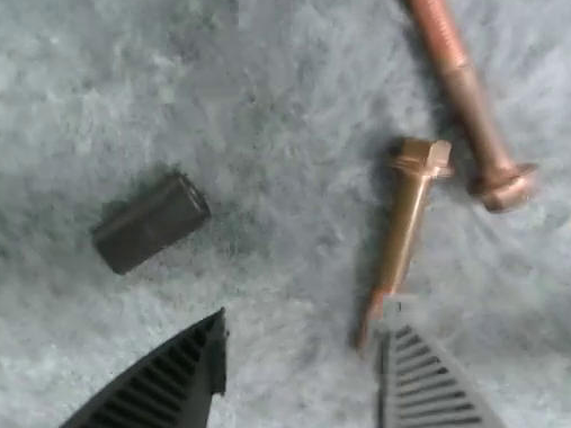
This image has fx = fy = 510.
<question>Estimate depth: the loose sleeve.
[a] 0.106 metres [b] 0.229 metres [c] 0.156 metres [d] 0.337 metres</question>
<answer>c</answer>
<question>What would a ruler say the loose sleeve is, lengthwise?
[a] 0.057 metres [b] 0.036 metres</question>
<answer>b</answer>
